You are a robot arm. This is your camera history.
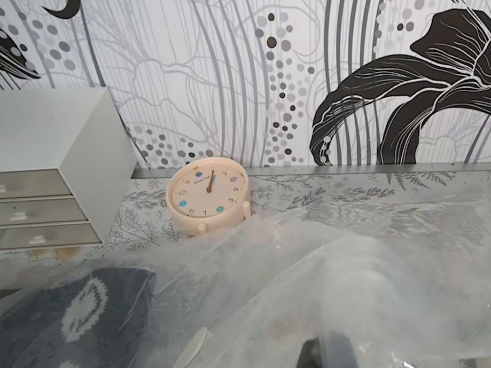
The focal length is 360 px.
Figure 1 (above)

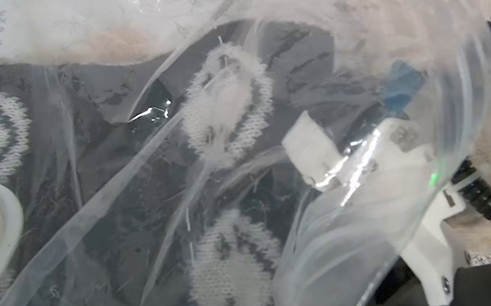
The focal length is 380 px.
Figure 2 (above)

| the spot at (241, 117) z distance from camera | 229 mm |
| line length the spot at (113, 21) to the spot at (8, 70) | 73 mm |
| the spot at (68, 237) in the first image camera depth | 576 mm |
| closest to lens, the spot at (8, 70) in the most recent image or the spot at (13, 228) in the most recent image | The spot at (13, 228) in the most recent image |
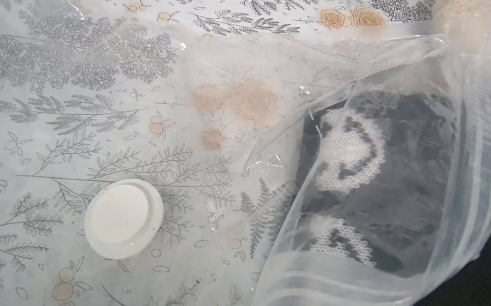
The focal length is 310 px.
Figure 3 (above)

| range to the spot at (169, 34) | 309 mm |
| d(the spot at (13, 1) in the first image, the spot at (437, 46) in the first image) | 581 mm |
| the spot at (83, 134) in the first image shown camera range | 533 mm |
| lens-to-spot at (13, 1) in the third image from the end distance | 527 mm |
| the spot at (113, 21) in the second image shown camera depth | 282 mm |
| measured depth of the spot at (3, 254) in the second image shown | 209 mm |
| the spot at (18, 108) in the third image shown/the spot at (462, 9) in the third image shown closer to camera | The spot at (18, 108) in the third image shown |
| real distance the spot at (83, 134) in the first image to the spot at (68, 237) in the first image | 140 mm |
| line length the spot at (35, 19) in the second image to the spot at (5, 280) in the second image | 169 mm |
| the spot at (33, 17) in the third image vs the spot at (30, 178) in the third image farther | The spot at (33, 17) in the third image |
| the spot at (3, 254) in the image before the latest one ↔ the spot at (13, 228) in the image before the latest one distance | 12 mm |
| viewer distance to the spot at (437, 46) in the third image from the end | 478 mm |
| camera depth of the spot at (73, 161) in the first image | 510 mm |
